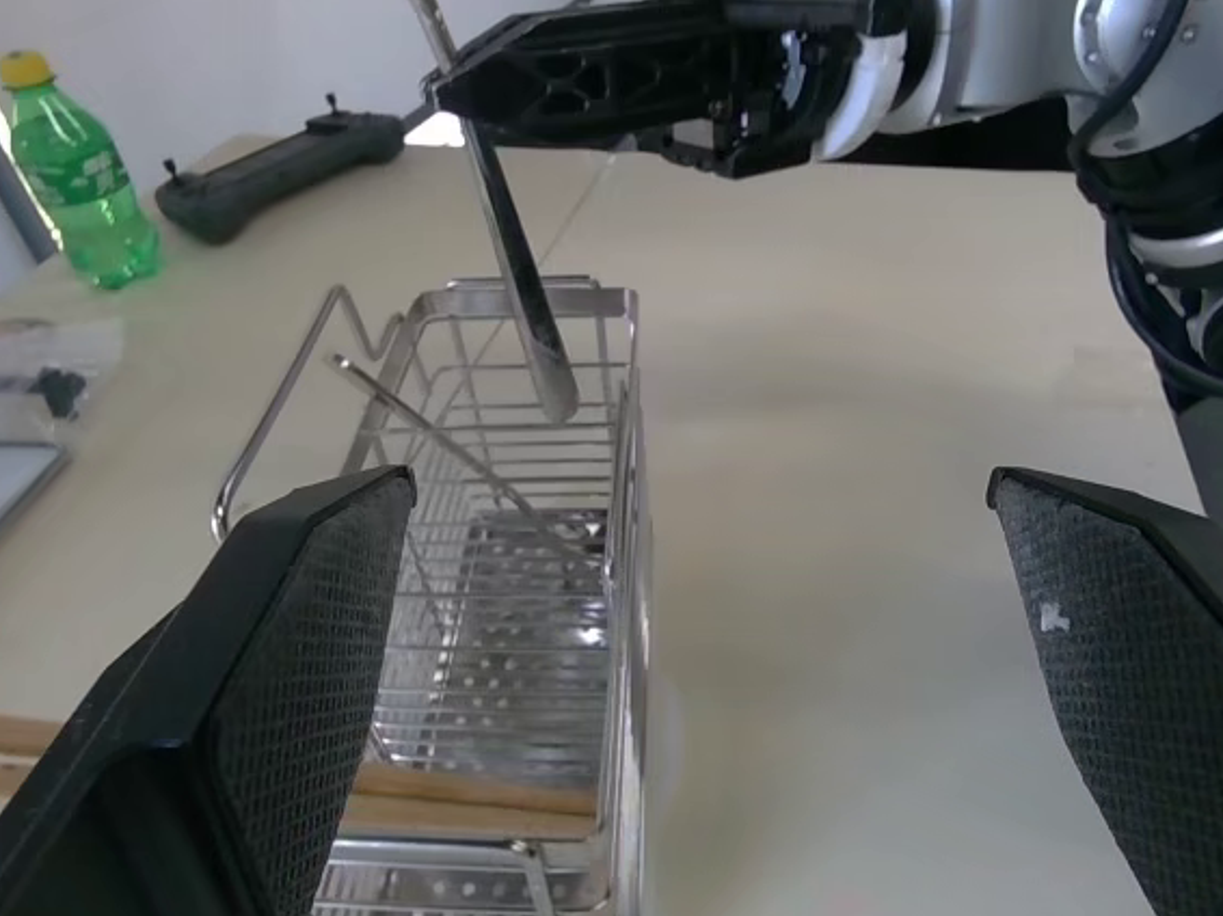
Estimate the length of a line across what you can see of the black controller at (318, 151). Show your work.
True span ~ 21.8 cm
Opposite edges: (164, 215), (402, 117)
Span in the image = sqrt((402 - 164)**2 + (215 - 117)**2) = 257 px
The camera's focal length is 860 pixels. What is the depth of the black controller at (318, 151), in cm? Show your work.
Depth = focal length * true span / span in the image = 860 * 21.8 / 257 = 72.9 cm
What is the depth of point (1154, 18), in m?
0.234
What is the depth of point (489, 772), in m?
0.307
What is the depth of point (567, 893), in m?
0.186
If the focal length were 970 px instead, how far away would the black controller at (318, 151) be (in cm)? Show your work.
Depth = focal length * true span / span in the image = 970 * 21.8 / 257 = 82.3 cm
